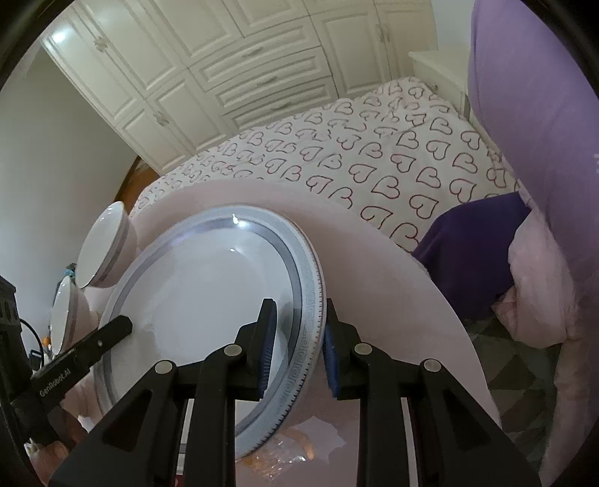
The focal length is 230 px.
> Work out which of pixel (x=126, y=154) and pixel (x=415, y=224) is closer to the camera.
That's pixel (x=415, y=224).
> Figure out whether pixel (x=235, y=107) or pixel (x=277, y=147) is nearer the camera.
Closer: pixel (x=277, y=147)
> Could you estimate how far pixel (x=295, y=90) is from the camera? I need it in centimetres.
Pixel (x=295, y=90) sits about 121 centimeters away.
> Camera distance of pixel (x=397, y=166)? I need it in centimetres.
Pixel (x=397, y=166) sits about 66 centimeters away.
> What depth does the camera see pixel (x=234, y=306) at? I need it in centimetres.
That's 16 centimeters.
